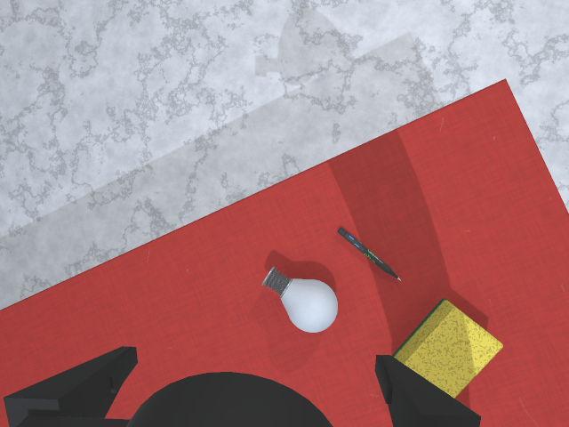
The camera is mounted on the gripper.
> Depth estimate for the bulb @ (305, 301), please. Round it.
Looks like 0.32 meters.
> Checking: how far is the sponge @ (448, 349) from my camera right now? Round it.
Looks like 0.32 meters.
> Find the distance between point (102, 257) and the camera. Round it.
I'd estimate 1.12 meters.
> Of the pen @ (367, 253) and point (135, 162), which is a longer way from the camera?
I'd go with point (135, 162).
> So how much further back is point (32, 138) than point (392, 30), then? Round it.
Estimated 0.20 meters.
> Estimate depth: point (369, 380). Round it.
The depth is 0.37 meters.
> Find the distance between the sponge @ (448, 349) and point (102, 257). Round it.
My estimate is 1.14 meters.
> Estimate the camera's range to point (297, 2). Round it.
It's 0.99 meters away.
